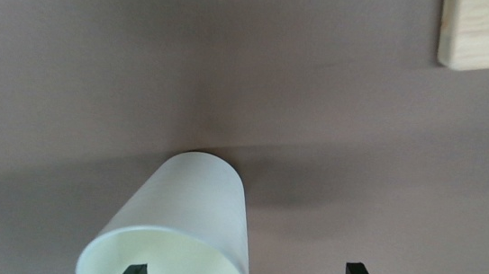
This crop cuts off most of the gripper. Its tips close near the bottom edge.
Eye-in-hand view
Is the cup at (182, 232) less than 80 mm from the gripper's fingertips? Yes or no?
yes
